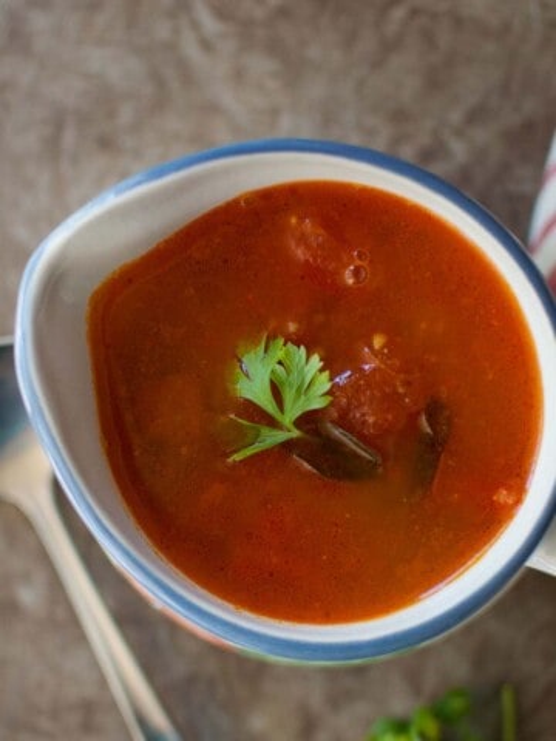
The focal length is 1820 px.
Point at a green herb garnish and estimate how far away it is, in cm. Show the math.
Position in the image: (278, 391)
Edge pixels: (246, 457), (295, 345)
Size in pixels = √((295 − 246)² + (457 − 345)²) = 122 px
Physical size ≈ 2.4 cm
Depth = focal length × physical size / size in pixels = 1820 × 2.4 / 122 = 35.8 cm
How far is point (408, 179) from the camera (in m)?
0.346
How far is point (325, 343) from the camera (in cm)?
35.9
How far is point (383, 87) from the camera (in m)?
0.413
